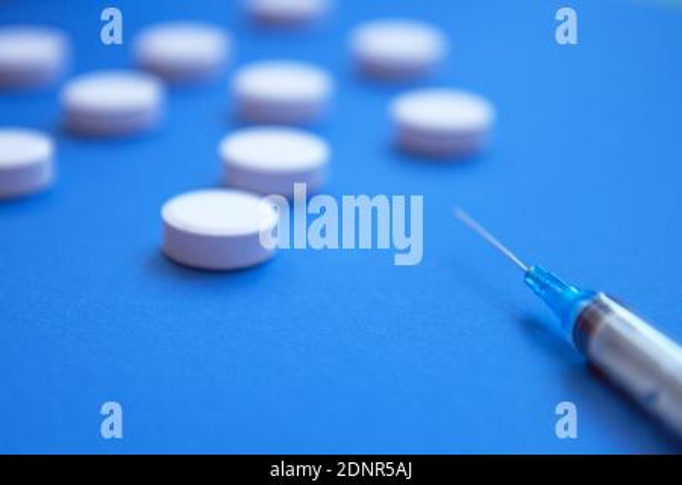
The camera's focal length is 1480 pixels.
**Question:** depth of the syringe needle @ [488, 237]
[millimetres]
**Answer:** 149 millimetres

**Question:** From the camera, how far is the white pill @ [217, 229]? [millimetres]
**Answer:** 142 millimetres

